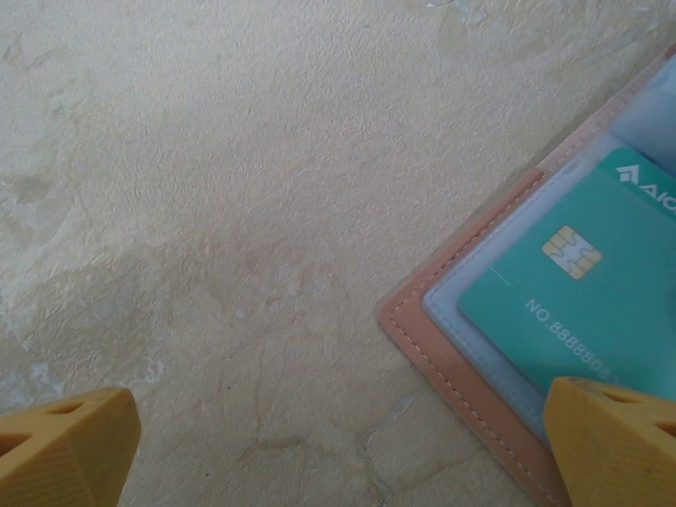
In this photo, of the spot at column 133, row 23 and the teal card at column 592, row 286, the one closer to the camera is the teal card at column 592, row 286.
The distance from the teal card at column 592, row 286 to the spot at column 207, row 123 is twelve centimetres.
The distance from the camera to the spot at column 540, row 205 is ten centimetres.
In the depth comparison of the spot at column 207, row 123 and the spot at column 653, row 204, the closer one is the spot at column 653, row 204.
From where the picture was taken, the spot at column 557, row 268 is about ten centimetres away.
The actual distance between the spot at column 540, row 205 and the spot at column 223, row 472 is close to eleven centimetres.
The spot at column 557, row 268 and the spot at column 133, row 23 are sixteen centimetres apart.
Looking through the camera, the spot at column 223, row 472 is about eleven centimetres away.
